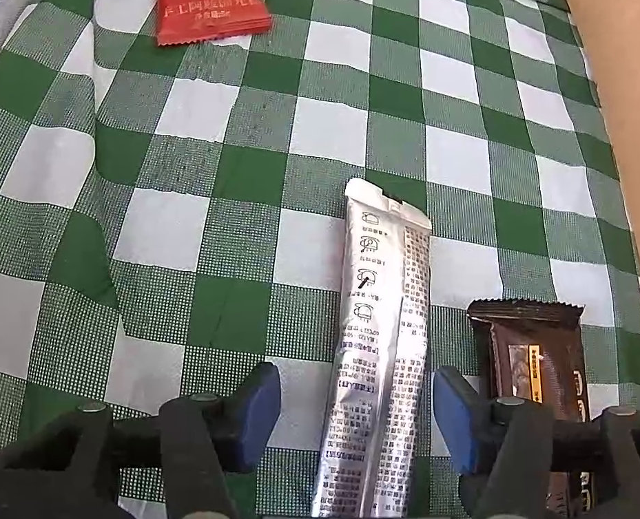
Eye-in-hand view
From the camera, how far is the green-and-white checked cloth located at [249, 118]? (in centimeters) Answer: 21.9 cm from the camera.
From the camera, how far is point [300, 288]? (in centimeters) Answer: 19.1 cm from the camera.
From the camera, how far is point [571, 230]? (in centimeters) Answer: 23.3 cm from the camera.
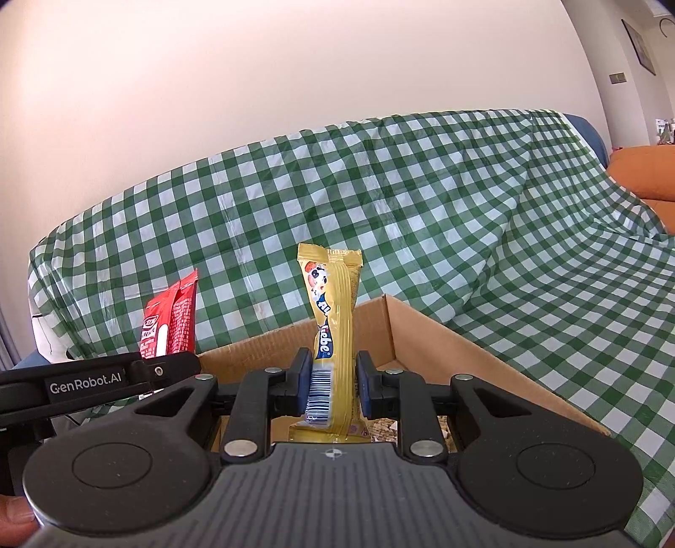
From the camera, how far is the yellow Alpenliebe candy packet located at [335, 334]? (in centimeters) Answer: 12.5 cm from the camera.
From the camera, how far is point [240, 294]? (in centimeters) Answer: 58.8 cm from the camera.
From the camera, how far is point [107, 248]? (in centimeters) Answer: 53.0 cm from the camera.
